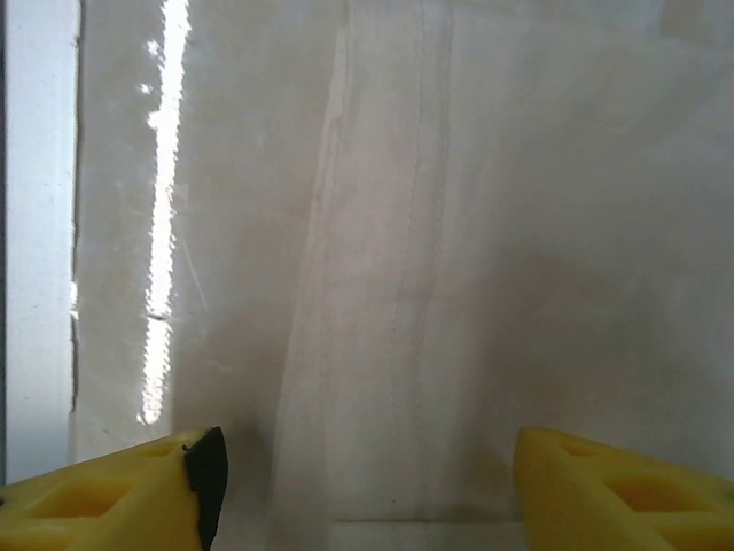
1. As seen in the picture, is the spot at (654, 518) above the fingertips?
No.
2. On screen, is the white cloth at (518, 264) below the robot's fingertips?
No.
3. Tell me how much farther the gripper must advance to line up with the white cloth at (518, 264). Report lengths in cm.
2.0 cm from the fingertips.
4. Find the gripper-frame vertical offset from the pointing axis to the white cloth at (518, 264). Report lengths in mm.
The gripper should go 33 mm up.
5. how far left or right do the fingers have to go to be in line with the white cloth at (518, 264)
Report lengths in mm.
That's 32 mm to the right.
